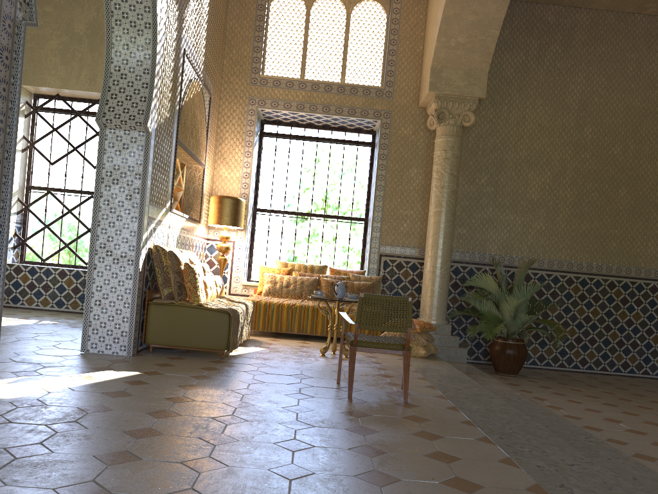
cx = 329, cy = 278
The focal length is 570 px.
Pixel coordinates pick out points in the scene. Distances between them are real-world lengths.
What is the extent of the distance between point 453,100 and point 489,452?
8899mm

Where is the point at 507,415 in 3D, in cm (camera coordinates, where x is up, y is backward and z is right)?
(-152, -632, 199)

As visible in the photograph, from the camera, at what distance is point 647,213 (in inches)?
517

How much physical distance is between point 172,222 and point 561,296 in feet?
29.0

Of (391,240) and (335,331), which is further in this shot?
(391,240)

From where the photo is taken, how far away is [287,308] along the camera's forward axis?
38.0 feet

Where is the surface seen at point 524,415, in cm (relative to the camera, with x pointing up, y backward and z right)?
(-154, -643, 221)

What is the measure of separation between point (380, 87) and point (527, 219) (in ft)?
14.8

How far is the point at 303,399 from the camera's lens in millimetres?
6192

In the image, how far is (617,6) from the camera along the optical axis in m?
12.9

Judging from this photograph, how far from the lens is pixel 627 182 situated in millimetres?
13118

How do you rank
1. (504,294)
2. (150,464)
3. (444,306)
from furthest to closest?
(444,306), (504,294), (150,464)

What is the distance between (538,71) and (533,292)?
5.32 metres

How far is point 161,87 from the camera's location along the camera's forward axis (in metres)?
8.25

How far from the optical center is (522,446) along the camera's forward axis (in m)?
5.11

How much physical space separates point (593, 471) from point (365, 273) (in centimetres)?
908

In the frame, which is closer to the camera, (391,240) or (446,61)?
(446,61)

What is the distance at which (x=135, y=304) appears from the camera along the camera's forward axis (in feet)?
25.7

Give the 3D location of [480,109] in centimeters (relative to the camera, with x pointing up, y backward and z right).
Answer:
(388, -1301, 346)

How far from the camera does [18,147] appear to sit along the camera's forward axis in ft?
42.3

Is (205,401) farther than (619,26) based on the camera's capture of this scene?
No

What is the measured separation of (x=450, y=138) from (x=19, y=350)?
895 cm

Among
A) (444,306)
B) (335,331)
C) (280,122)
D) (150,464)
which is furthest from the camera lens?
(280,122)
